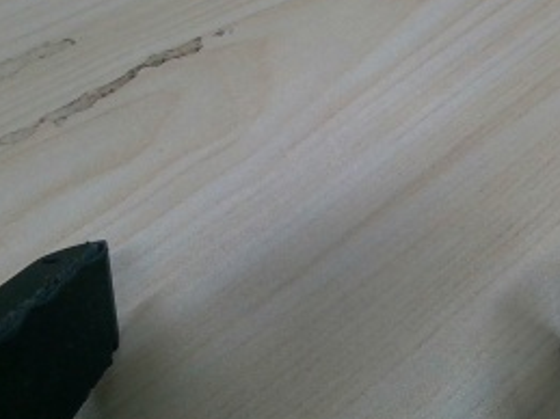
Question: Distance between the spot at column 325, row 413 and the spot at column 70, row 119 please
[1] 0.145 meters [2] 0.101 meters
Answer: 2

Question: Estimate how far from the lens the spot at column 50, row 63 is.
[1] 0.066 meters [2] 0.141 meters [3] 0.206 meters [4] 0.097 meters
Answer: 2

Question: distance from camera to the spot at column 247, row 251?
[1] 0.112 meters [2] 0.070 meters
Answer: 1

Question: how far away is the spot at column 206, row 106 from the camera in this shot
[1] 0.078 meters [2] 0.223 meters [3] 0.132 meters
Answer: 3

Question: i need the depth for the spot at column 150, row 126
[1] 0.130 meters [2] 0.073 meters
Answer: 1

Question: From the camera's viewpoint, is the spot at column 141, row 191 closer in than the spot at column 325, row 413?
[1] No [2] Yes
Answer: 1

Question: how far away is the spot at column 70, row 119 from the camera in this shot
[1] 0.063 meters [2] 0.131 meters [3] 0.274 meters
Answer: 2

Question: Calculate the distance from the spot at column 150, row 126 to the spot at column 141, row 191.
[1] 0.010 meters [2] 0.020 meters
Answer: 2

